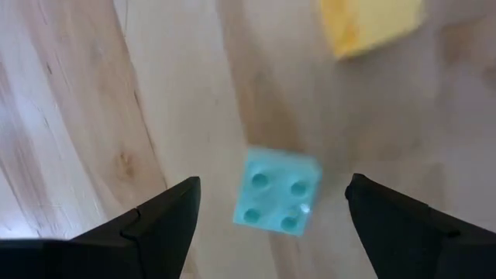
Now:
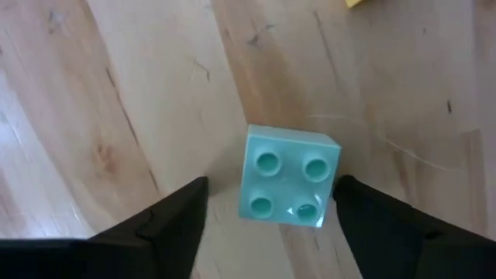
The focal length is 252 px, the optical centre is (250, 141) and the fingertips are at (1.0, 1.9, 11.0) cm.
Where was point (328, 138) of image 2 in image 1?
[311, 164]
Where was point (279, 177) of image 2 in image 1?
[269, 193]
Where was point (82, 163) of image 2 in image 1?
[106, 167]
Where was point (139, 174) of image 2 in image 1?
[154, 179]
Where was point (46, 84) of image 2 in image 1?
[83, 100]
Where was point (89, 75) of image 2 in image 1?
[120, 96]
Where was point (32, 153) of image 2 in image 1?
[66, 154]
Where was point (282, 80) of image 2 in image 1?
[280, 111]
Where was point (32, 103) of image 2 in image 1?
[70, 113]
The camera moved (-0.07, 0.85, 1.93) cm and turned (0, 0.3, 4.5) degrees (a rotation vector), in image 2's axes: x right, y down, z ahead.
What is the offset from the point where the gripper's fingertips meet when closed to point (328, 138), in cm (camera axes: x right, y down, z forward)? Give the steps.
Match in image 1: (311, 164)
Lens distortion: small
Without the rotation = (311, 164) rotated by (0, -0.3, -4.5) degrees = (311, 159)
Parallax in y = 159 - 138 = 21 px
Pixels from centre = 159 - 141 = 18 px
Depth = (focal length * move down - pixels from centre * move ahead) / parallax = (252 * 0.85 - 18 * 1.93) / 21 = (214.2 - 34.74) / 21 = 179.46 / 21 = 8.5 cm
Right of the camera = (x - centre x) * depth / focal length = (328 - 250) * 8.5 / 252 = 2.6 cm
Down from the camera = (y - centre y) * depth / focal length = (138 - 141) * 8.5 / 252 = -0.1 cm
From the fingertips = (right, down, depth) - fingertips = (2.6, -0.1, 8.5) - (1.0, 1.9, 11.0) = (1.6, -2.0, -2.5) cm
Between the fingers? no
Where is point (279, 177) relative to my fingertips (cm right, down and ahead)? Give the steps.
Match in image 1: (269, 193)
Lens distortion: small
Without the rotation = (269, 193) rotated by (0, -0.3, -4.5) degrees = (272, 191)
Parallax in y = 191 - 177 = 14 px
Pixels from centre = 191 - 141 = 50 px
Depth = (focal length * move down - pixels from centre * move ahead) / parallax = (252 * 0.85 - 50 * 1.93) / 14 = (214.2 - 96.5) / 14 = 117.7 / 14 = 8.4 cm
Right of the camera = (x - centre x) * depth / focal length = (279 - 250) * 8.4 / 252 = 1.0 cm
Down from the camera = (y - centre y) * depth / focal length = (177 - 141) * 8.4 / 252 = 1.2 cm
From the fingertips = (right, down, depth) - fingertips = (1.0, 1.2, 8.4) - (1.0, 1.9, 11.0) = (0.0, -0.7, -2.6) cm
Between the fingers? maybe
